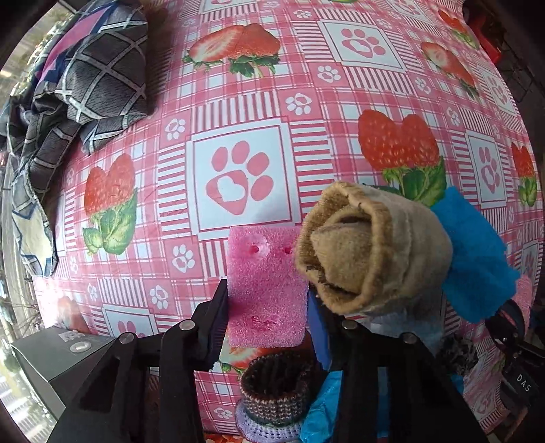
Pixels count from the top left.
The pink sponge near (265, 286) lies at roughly 10.3 cm from the camera.
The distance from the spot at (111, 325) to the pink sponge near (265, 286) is 18.1 cm.
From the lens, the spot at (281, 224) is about 13.6 cm away.
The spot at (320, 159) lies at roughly 12.9 cm from the camera.
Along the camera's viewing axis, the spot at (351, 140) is 12.5 cm out.
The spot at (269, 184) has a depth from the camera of 13.3 cm.
